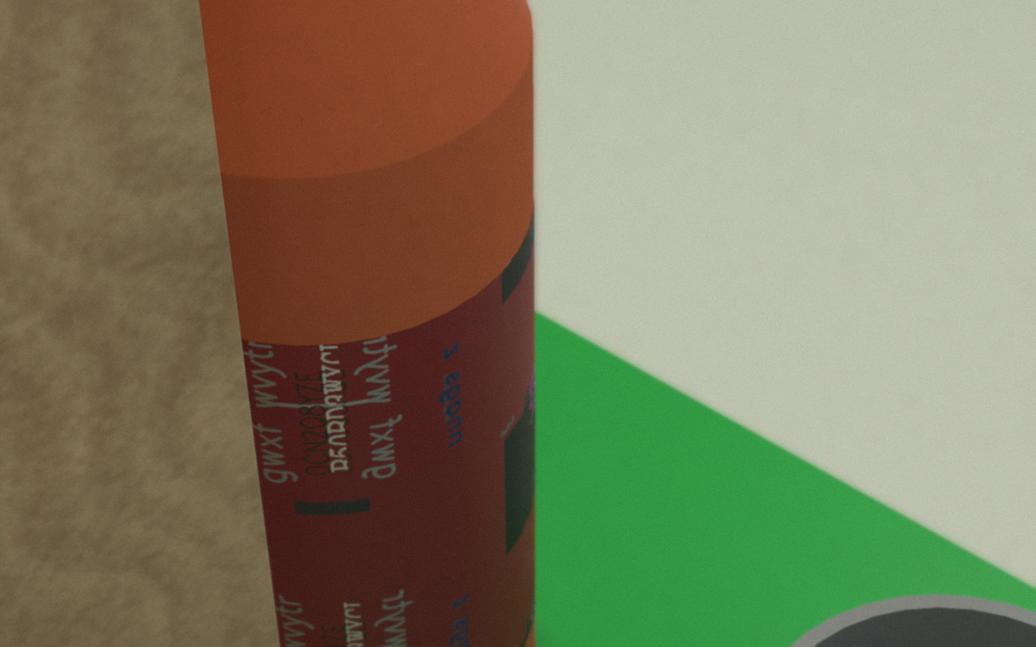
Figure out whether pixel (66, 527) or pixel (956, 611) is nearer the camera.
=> Pixel (66, 527).
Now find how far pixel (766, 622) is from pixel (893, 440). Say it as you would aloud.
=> One thousand one hundred fourteen millimetres.
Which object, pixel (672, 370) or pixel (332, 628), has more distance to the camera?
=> Pixel (672, 370).
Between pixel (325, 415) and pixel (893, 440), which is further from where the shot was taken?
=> Pixel (893, 440).
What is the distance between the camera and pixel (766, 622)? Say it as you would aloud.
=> Five hundred seventeen millimetres.
